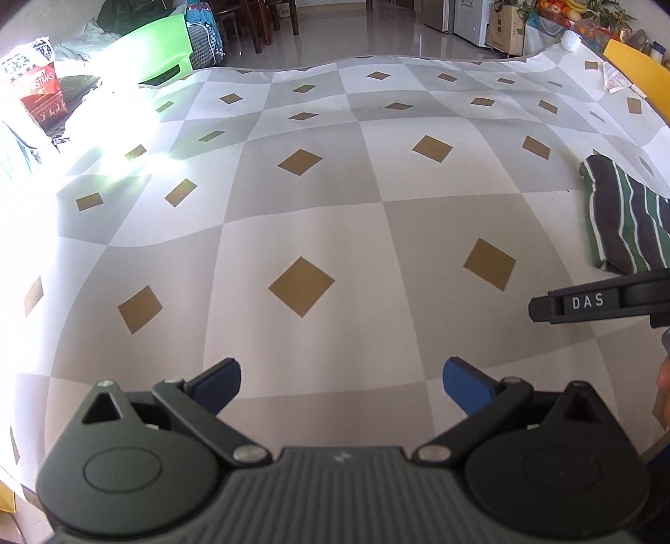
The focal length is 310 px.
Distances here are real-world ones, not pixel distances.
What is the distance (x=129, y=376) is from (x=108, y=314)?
0.081 m

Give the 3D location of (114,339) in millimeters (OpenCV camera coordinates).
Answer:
(-220, 48, 240)

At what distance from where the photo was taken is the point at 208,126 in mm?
519

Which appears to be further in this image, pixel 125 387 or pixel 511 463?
pixel 125 387

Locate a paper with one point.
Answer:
(613, 82)

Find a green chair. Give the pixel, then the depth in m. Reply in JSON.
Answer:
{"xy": [167, 63], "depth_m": 0.617}

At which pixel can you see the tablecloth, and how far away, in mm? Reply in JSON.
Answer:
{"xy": [301, 209], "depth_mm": 317}

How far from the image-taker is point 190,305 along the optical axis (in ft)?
0.873

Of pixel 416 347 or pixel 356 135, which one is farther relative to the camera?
pixel 356 135

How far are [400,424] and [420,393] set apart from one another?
27 millimetres

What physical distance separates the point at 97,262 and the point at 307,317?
0.276 m

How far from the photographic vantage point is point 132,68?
1.902ft

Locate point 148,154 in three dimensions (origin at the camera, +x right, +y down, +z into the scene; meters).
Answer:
(-0.367, -0.256, 0.471)

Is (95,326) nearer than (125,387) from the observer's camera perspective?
No

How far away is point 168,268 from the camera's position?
296mm

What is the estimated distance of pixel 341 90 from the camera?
554mm

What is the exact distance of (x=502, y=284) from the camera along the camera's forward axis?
0.250m

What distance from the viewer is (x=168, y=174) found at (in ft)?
1.357

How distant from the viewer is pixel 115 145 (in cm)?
49.1

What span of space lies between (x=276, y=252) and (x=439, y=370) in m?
0.178
